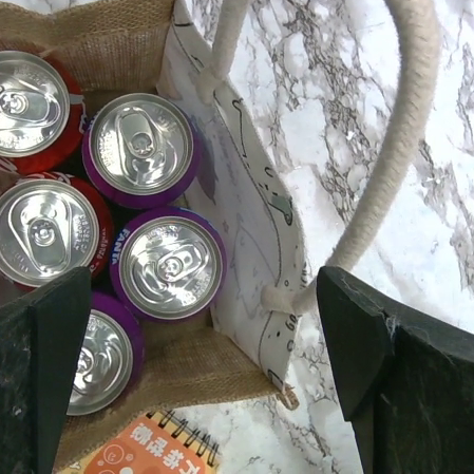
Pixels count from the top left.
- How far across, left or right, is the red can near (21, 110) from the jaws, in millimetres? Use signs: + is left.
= 93
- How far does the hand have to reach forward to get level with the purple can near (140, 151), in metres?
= 0.087
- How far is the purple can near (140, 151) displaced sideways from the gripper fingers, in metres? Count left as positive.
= 0.035
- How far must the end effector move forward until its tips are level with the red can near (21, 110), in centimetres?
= 9.5
